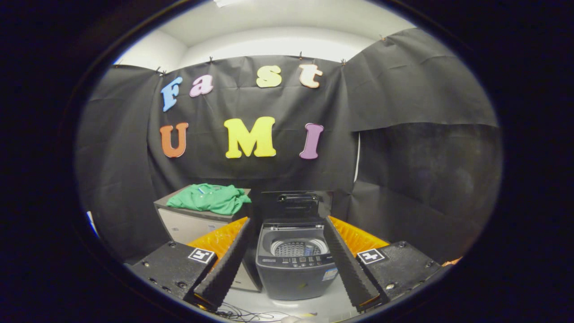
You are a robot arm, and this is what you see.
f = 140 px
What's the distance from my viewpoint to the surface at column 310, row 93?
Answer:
~36.9in.
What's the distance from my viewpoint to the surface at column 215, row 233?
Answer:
~4.0in.
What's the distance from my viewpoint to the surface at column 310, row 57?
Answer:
~34.3in.
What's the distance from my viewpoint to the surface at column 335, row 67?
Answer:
~35.4in.
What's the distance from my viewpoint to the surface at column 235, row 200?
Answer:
~19.3in.
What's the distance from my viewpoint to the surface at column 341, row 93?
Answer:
~36.3in.
